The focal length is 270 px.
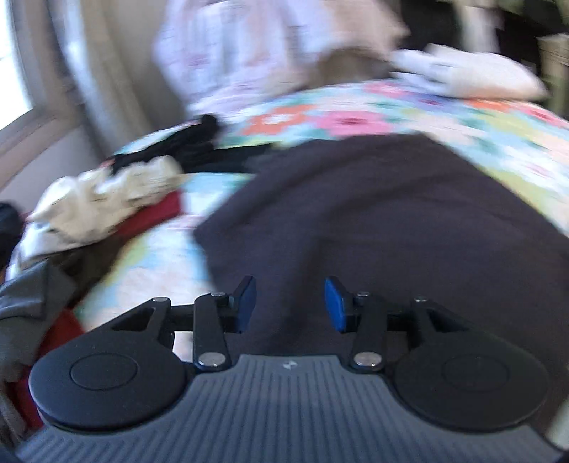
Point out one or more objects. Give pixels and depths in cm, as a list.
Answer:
- pale patterned fabric [221,53]: 75.4 cm

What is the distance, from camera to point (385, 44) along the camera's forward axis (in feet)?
2.534

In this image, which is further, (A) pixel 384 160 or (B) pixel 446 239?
(A) pixel 384 160

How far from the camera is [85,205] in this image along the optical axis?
12.05 inches

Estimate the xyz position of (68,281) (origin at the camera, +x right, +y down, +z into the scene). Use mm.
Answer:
(-281, 76, 248)

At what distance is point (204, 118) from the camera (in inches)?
22.14

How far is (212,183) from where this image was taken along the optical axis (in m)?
0.431

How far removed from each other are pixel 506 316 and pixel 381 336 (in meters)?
0.145

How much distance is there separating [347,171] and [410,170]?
74mm

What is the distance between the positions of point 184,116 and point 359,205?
1201 millimetres

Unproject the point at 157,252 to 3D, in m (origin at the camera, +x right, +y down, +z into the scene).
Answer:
(-0.173, 0.039, 0.321)

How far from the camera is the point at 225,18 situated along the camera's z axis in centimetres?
66.6

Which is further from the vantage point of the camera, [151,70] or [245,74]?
[151,70]

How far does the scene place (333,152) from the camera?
0.996 feet

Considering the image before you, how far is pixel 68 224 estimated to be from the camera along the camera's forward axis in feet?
0.932

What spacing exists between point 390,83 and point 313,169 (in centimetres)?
61.9

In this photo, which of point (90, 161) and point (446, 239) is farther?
point (90, 161)

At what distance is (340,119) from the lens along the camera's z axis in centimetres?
51.7
